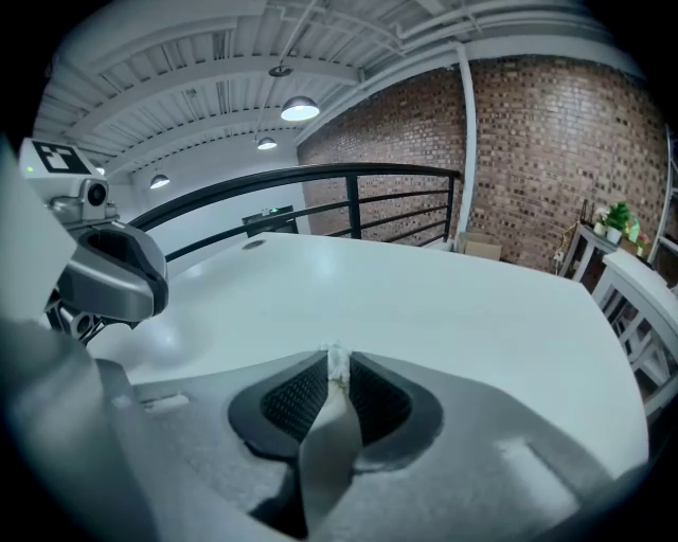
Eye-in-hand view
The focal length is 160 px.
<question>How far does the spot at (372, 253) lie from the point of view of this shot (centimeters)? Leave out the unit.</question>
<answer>25.4</answer>
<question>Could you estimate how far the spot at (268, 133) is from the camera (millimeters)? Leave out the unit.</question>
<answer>3584</answer>
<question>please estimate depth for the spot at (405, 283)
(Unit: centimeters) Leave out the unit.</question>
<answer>18.2</answer>
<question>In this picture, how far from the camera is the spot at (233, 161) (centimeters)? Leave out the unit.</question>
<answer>342.0</answer>
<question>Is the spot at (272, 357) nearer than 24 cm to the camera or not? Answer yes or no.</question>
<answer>Yes.</answer>
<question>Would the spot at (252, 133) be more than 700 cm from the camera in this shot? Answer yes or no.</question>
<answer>No.</answer>
